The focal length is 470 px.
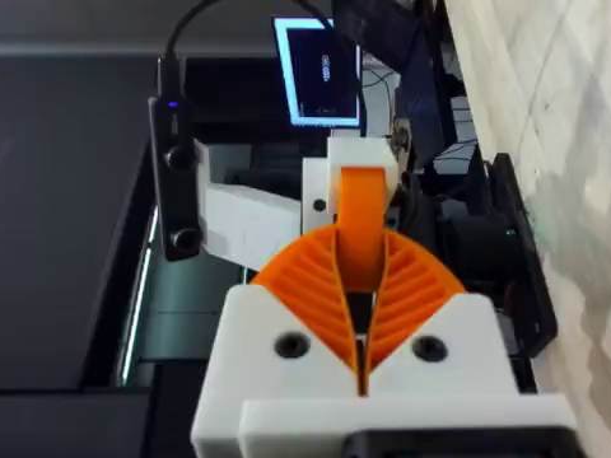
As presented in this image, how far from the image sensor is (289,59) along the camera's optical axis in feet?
7.223

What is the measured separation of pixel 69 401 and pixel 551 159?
2.294m

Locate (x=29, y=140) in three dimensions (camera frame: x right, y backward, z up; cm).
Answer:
(-170.5, -304.7, 55.3)

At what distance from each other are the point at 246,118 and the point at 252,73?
455mm

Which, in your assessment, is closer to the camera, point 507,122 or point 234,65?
point 507,122

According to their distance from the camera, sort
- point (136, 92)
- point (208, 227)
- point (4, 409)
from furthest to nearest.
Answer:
point (136, 92) → point (4, 409) → point (208, 227)

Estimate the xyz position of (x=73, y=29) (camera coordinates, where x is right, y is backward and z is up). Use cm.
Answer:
(-166.0, -348.1, 143.6)

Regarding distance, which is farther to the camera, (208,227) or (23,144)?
(23,144)

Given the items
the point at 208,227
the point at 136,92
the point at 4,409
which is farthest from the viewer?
the point at 136,92

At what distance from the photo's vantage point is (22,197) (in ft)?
9.178

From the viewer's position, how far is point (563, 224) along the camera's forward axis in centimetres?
35.6

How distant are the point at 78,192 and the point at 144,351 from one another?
3.741 feet

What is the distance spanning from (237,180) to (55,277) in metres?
2.487

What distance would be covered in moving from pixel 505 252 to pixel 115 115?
3.242 meters

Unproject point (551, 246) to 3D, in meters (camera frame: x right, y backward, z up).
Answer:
(0.206, -0.374, -0.015)

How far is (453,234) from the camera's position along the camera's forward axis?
16.72 inches

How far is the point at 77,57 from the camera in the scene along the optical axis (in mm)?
3531

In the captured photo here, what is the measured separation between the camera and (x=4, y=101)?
323.4cm

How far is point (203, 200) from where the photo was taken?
352mm

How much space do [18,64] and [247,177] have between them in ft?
12.531

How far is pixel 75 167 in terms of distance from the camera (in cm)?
294.1

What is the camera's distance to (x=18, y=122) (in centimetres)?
312.8
